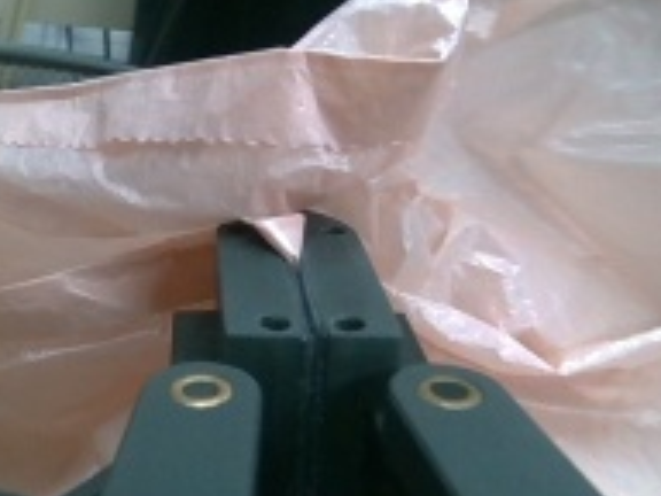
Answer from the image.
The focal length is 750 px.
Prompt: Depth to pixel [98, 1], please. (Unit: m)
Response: 1.750 m

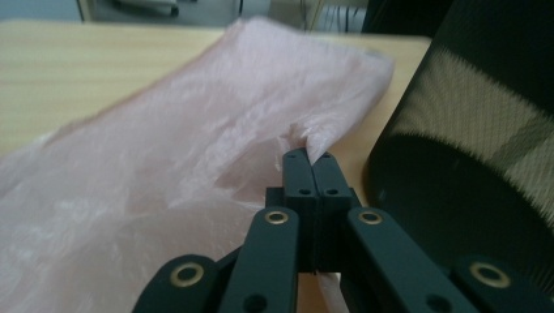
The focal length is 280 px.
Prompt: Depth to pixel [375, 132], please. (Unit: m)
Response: 0.343 m

